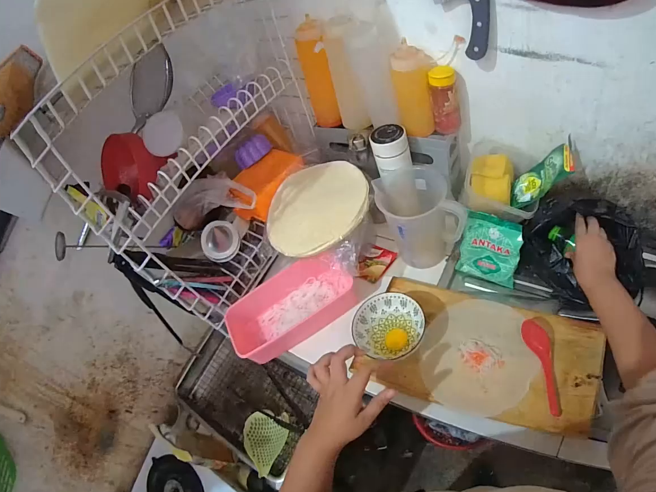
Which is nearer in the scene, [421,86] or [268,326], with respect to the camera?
[421,86]

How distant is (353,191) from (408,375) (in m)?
0.32

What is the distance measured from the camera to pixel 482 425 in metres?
0.43

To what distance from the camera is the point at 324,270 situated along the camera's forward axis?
0.71 metres

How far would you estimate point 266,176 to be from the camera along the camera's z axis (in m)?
0.79

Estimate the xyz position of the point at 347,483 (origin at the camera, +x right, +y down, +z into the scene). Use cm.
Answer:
(2.4, 98.9, 121.0)

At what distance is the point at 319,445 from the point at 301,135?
666 mm

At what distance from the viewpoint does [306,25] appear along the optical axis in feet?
1.74

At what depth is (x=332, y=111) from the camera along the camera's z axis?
2.157 ft

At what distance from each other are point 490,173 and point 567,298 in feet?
0.88

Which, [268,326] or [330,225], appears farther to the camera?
[268,326]

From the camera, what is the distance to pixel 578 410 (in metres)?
0.37

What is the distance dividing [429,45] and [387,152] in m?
0.20

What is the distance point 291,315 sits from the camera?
665mm

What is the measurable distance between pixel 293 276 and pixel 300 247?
0.14 m

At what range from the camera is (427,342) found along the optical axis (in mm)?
528

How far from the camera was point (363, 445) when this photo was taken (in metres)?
1.25

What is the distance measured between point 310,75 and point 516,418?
0.69 meters

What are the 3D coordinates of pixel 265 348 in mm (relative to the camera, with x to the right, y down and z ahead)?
(-123, 190, 624)

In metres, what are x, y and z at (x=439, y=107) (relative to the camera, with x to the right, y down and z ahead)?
(0.177, -0.232, 0.522)

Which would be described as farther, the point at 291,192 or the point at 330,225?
the point at 291,192
